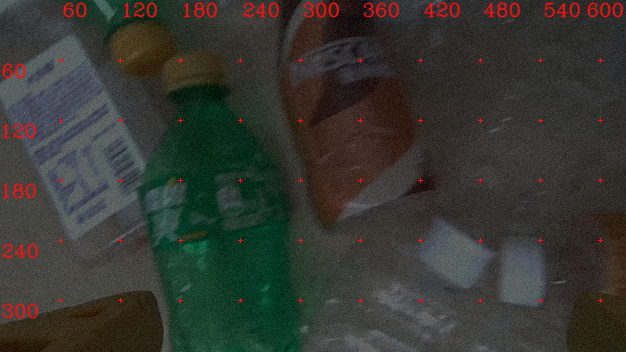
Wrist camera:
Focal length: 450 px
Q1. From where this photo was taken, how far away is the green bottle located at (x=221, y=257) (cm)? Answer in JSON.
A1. {"result_cm": 19.9}

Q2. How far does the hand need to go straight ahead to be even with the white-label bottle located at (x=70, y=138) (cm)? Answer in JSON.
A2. {"result_cm": 13.3}

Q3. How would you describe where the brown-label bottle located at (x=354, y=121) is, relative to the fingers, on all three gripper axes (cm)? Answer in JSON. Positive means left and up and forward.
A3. {"left_cm": 0.5, "up_cm": 0.0, "forward_cm": 10.4}

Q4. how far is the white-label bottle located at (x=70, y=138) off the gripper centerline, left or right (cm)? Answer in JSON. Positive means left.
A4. {"left_cm": 15.0}

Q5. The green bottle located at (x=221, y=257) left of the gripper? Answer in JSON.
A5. {"result": true}

